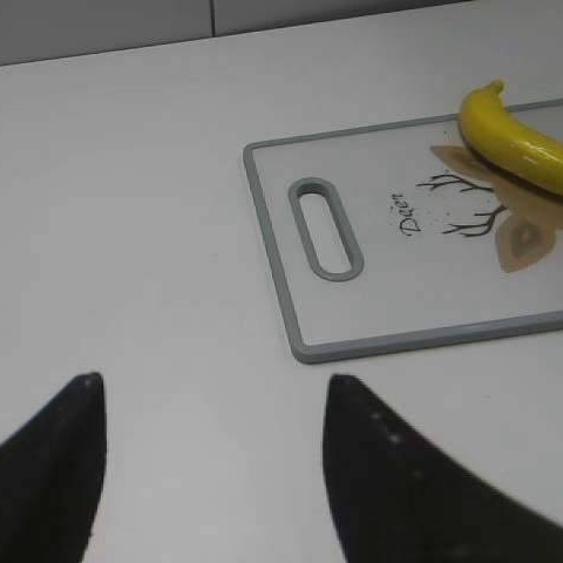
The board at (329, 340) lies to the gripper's right.
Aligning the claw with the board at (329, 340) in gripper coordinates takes 3.1 inches right and 4.2 inches down.
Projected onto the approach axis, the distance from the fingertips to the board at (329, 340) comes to 9.3 inches.
